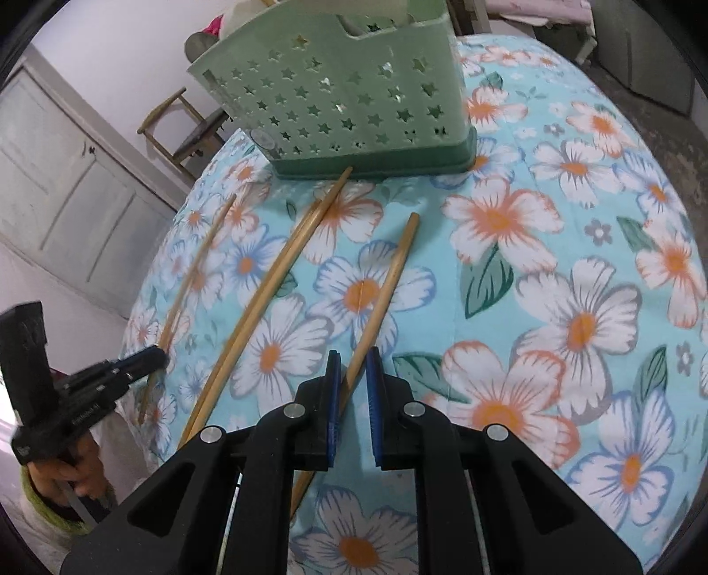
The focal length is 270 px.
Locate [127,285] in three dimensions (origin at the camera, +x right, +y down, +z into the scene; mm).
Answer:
(-1423, -45, 1310)

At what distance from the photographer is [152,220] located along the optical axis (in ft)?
4.603

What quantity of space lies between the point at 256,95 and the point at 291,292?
0.138 m

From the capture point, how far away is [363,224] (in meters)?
0.164

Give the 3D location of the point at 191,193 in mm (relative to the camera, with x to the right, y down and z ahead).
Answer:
(-243, -152, 347)

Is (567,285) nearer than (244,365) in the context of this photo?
Yes

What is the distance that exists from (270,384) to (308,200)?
133mm

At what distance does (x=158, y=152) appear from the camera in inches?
43.90

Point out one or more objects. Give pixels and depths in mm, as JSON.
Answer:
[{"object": "green star-punched utensil basket", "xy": [345, 93], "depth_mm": 126}]

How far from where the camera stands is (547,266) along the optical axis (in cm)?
10.6

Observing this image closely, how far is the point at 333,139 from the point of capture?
0.167m

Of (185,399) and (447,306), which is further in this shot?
(185,399)

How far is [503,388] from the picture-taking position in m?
0.095

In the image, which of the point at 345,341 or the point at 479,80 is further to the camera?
the point at 479,80

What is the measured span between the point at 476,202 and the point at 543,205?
4.0cm

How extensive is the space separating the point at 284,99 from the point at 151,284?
0.262 meters

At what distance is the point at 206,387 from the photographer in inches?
6.34

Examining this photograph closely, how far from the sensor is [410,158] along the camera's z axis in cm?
16.1
